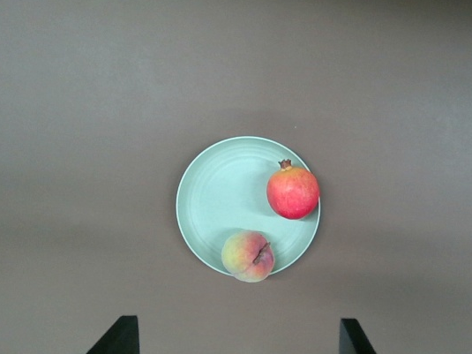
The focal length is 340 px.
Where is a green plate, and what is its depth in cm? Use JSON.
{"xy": [222, 186], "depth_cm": 54.9}
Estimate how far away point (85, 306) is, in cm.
59.4
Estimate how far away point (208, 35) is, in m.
0.517
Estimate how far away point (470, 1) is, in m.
0.503
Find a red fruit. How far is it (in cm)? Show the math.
Position in the image: (293, 190)
Edges: (280, 215), (306, 168)
Size in pixels = sqrt((306 - 280)^2 + (215 - 168)^2) = 54 px
Actual size ≈ 7.7 cm
Distance = focal length * actual size / size in pixels = 340 * 7.7 / 54 = 48.5 cm
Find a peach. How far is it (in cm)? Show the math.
Position in the image: (248, 259)
Edges: (221, 256), (273, 256)
Size in pixels = 273 - 221 = 52 px
Actual size ≈ 8.1 cm
Distance = focal length * actual size / size in pixels = 340 * 8.1 / 52 = 53.0 cm
